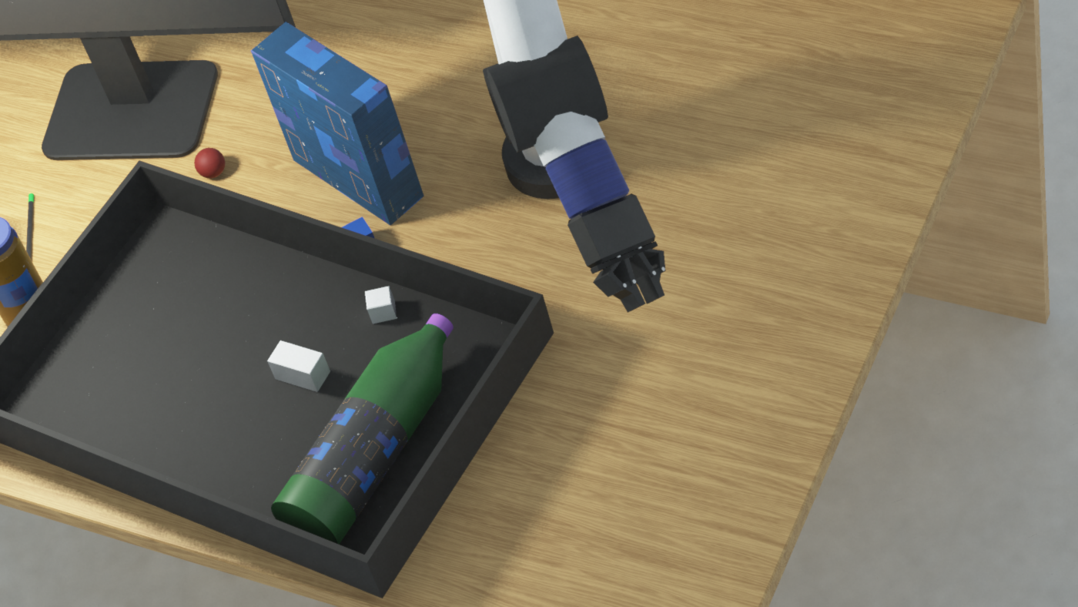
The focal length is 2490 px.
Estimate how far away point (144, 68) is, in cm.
336.6
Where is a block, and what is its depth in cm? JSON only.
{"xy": [380, 304], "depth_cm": 300.2}
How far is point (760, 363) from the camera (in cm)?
288.7
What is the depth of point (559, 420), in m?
2.888
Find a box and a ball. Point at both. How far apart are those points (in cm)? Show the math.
Box: pixel (338, 122), depth ≈ 301.1 cm
Ball: pixel (209, 162), depth ≈ 320.1 cm
Offset across the image ≈ 18.5 cm
Depth offset = 320.1 - 301.1 = 19.0 cm
Straight-line distance = √(offset across the image² + depth offset²) = √(18.5² + 19.0²) = 26.5 cm
